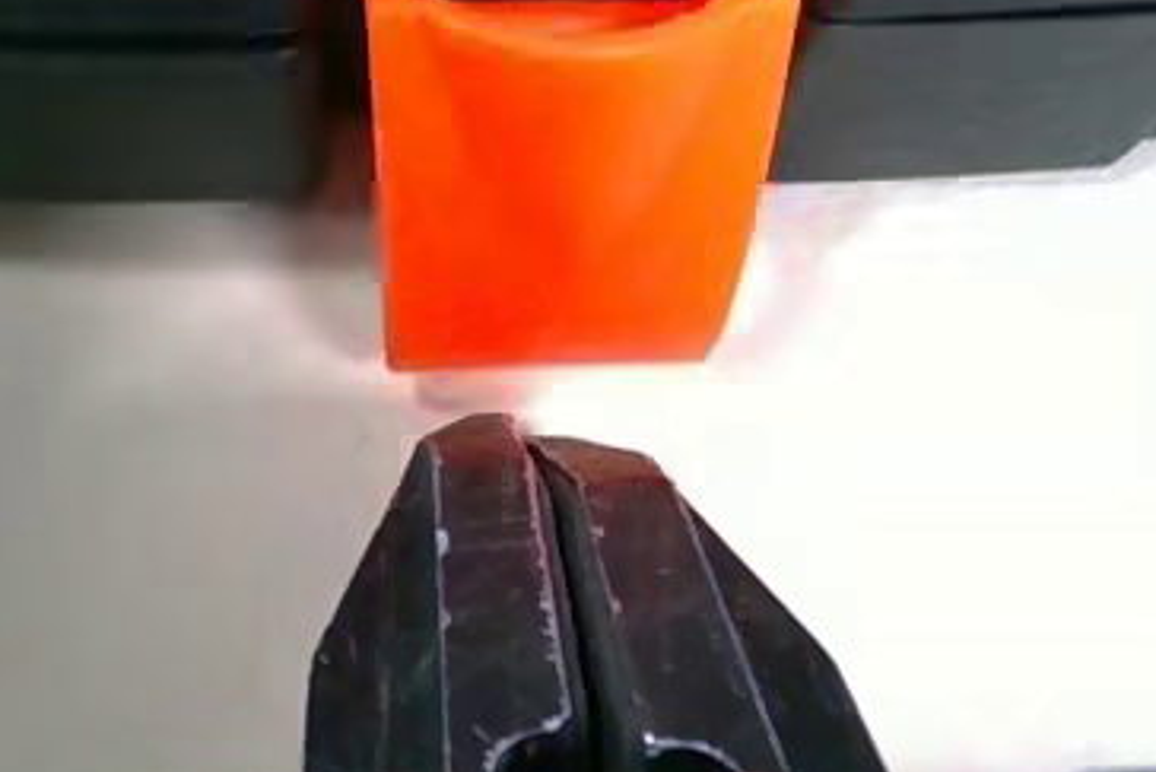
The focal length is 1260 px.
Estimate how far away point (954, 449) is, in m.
0.10
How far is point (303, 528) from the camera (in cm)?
10.1
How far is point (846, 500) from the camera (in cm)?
10.2
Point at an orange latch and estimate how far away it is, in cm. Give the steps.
Position in the image: (566, 141)
Opposite edges: (374, 111), (780, 107)
Size in the image = √((780 - 374)² + (111 - 107)²) = 406 px
True size ≈ 2.7 cm
Depth = focal length · true size / size in the image = 1260 · 2.7 / 406 = 8.4 cm
